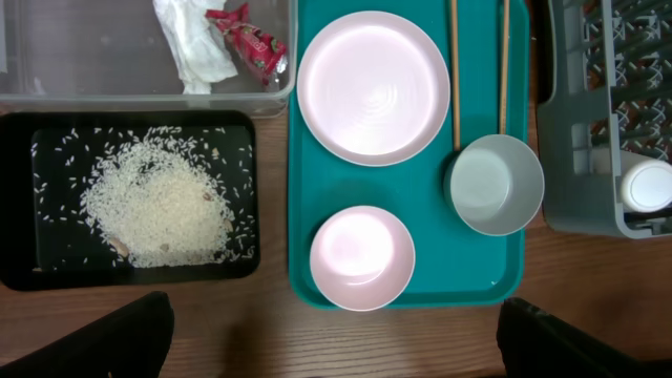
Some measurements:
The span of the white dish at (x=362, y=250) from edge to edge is 0.121 metres.
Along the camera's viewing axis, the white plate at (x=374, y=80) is 0.423 metres out.
